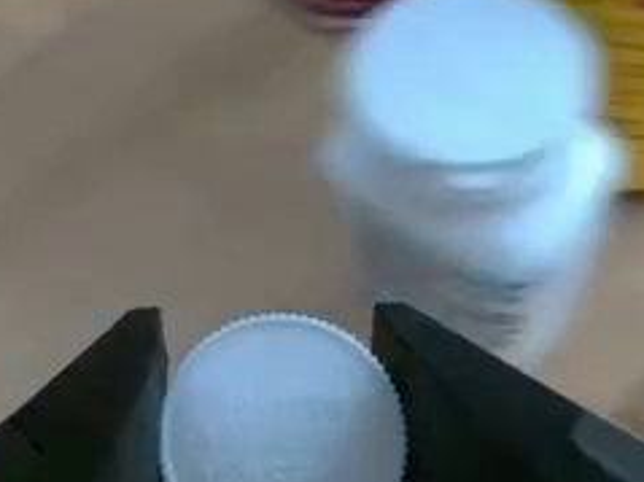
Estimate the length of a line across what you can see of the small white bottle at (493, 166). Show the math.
Real span ≈ 5.1 cm
Edge pixels: (338, 104), (610, 213)
Span in pixels = √((610 − 338)² + (213 − 104)²) = 293 px
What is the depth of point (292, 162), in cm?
23.6
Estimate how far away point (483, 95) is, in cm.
13.9
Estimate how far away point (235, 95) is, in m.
0.253
